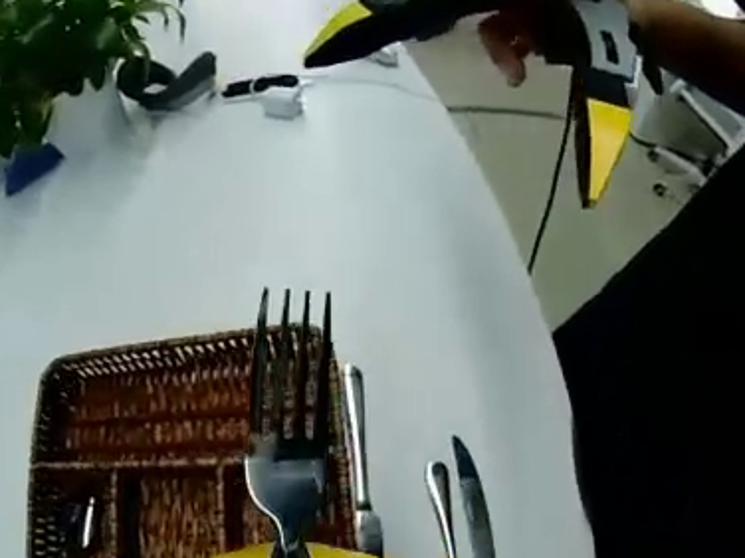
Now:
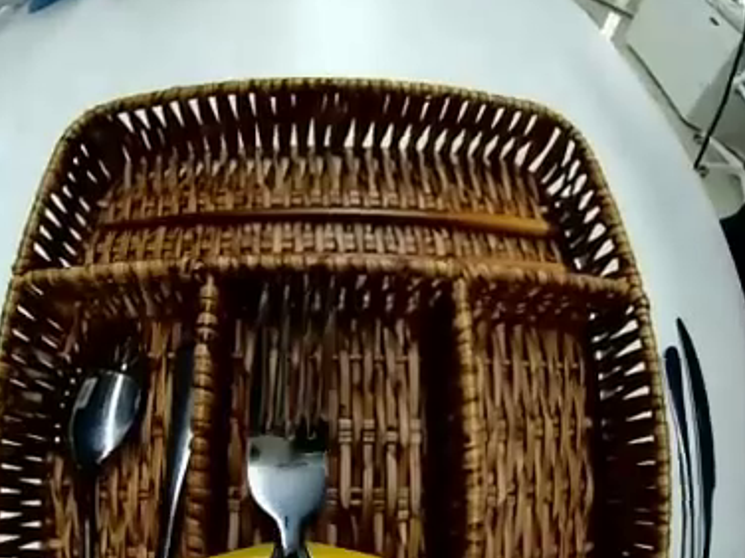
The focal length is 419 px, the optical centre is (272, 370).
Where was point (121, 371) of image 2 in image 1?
[91, 506]
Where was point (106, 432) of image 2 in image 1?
[86, 533]
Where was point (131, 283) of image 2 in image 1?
[88, 470]
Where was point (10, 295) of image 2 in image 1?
[32, 475]
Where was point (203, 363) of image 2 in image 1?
[115, 509]
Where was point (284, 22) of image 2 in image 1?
[174, 238]
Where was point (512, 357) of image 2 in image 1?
hidden
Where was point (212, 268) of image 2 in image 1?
[116, 467]
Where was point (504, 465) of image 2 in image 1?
hidden
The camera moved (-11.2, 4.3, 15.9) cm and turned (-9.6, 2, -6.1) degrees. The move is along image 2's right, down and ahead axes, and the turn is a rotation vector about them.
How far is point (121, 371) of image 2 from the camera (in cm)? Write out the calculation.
Same point in image 1: (91, 506)
Lens distortion: too large to triangulate
Depth ≈ 16.9 cm
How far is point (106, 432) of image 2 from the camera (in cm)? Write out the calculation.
Same point in image 1: (86, 533)
Lens distortion: too large to triangulate
Depth ≈ 16.0 cm
